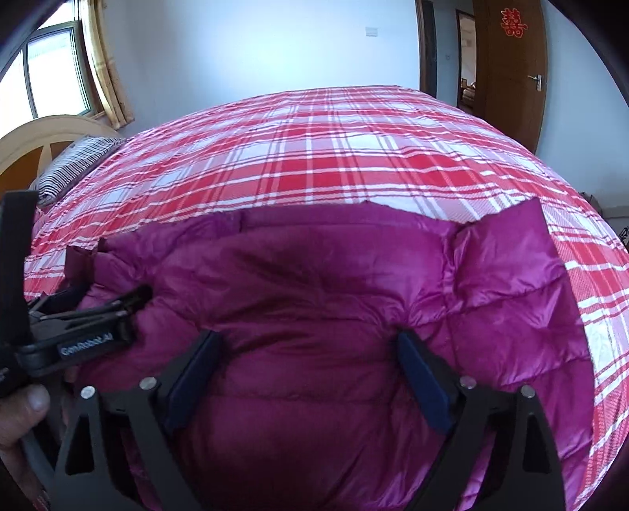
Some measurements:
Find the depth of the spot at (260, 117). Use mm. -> Maybe 561 mm.
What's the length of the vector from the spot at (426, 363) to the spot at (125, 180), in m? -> 0.647 m or so.
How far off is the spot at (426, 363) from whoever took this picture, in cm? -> Maybe 8.0 cm.
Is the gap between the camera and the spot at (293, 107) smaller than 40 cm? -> no
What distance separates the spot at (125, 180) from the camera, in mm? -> That's 425 mm.
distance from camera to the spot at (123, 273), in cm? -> Close to 16.9 cm.
